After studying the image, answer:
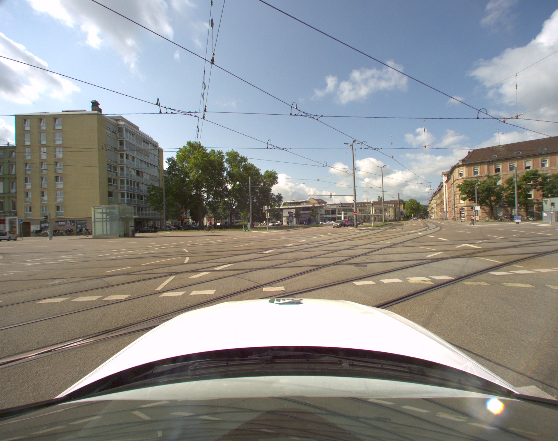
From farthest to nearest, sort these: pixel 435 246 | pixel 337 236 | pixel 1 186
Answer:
pixel 1 186, pixel 337 236, pixel 435 246

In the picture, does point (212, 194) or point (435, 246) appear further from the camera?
point (212, 194)

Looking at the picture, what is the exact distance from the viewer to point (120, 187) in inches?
1731

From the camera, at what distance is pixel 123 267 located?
7.97m

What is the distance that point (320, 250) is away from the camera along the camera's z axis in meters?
10.5

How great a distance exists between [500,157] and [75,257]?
8074 centimetres

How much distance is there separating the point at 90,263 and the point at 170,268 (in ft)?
15.6

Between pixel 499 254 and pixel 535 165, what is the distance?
226 ft

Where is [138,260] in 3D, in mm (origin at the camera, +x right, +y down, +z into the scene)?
(-6742, 1874, 9754)

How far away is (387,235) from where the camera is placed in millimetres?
18573

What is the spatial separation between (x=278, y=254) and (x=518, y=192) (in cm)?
6353

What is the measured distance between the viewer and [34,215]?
131ft

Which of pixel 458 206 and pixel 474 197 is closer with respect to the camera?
pixel 474 197

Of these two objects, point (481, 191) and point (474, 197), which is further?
point (474, 197)

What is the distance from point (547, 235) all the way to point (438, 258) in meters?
13.9

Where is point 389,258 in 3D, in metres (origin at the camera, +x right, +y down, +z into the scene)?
(4.01, 1.45, 7.88)

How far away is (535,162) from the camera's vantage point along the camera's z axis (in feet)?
164

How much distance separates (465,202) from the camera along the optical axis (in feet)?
188

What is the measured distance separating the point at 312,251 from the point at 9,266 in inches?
547

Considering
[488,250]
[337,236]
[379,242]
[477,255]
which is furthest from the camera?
[337,236]

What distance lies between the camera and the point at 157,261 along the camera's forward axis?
913 centimetres

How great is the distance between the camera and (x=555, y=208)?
36137mm

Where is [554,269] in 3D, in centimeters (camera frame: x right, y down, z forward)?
(716, 130, 551)
